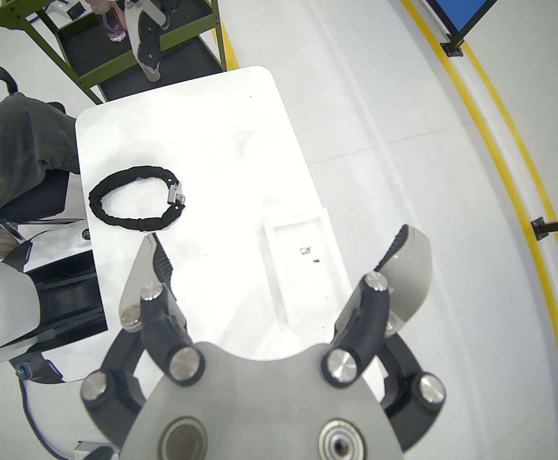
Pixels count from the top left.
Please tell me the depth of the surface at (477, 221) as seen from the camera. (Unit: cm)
The surface at (477, 221) sits about 125.1 cm away.

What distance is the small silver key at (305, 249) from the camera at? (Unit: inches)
Close to 20.6 in.

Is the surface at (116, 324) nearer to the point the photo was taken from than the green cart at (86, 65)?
Yes

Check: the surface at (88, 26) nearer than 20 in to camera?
No

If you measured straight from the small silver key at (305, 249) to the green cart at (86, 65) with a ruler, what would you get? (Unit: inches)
approx 43.5 in

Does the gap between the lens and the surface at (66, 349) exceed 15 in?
Yes

